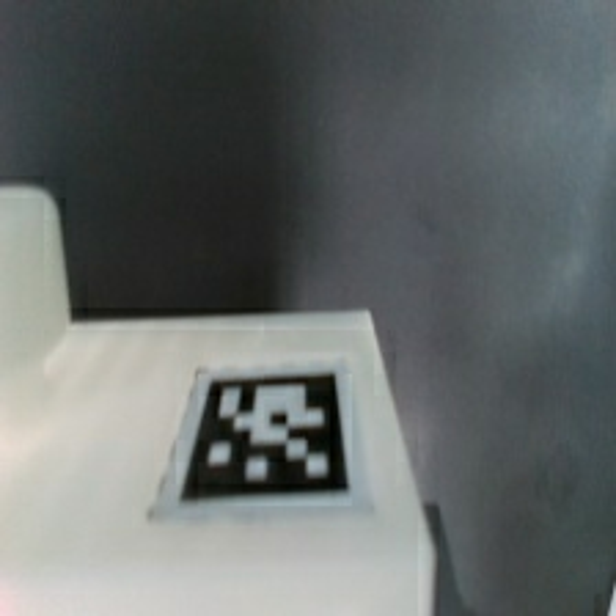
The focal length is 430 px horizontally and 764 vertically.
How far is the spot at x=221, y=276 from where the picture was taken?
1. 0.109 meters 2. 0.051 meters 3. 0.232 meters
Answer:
1
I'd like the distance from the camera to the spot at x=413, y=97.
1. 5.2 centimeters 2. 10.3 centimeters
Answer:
2
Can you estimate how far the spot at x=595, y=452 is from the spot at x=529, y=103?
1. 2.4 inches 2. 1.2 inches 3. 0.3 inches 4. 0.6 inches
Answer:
1
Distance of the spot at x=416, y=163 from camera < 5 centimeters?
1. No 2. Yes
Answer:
1
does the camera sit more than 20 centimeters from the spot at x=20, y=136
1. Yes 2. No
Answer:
2
